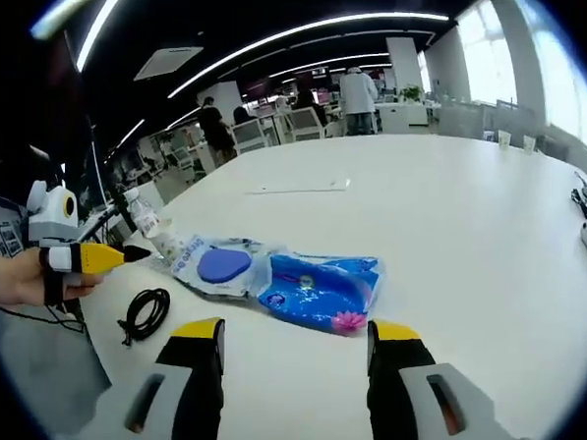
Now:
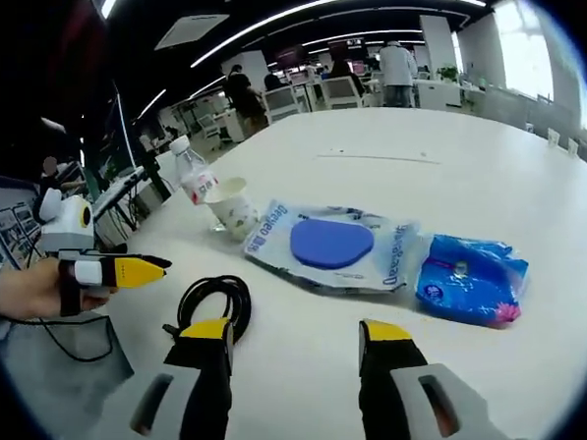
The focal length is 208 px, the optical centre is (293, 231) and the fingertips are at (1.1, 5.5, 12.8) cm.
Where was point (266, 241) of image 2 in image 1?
[186, 265]
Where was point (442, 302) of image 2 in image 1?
[280, 308]
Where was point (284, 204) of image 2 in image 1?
[202, 238]
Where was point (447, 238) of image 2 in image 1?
[289, 257]
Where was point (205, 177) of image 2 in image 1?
[148, 218]
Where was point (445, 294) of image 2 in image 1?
[286, 302]
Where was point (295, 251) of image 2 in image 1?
[199, 271]
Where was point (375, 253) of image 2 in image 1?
[247, 272]
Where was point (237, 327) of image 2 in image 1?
[153, 325]
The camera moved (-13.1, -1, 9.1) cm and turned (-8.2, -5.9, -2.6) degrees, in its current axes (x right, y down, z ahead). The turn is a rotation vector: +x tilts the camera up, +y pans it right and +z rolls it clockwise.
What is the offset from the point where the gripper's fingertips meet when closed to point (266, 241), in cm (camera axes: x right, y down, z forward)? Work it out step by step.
In image 1: (186, 265)
Lens distortion: too large to triangulate
Estimated depth ≈ 28.5 cm
Right of the camera = (x - centre x) · depth / focal length = (266 - 293) · 28.5 / 208 = -3.7 cm
Down from the camera = (y - centre y) · depth / focal length = (241 - 231) · 28.5 / 208 = 1.4 cm
Offset = (right, down, depth) - fingertips = (-3.7, 1.4, 28.5) - (1.1, 5.5, 12.8) = (-4.8, -4.1, 15.7) cm
Would closing now pinch that exact spot? no
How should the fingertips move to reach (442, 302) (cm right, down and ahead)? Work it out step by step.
In image 1: (280, 308)
Lens distortion: too large to triangulate
Estimated depth ≈ 14.6 cm
Right of the camera ≈ 13.7 cm
Down from the camera ≈ 6.6 cm
Offset = (right, down, depth) - fingertips = (13.7, 6.6, 14.6) - (1.1, 5.5, 12.8) = (12.6, 1.1, 1.8) cm
Would closing now pinch that exact spot? no
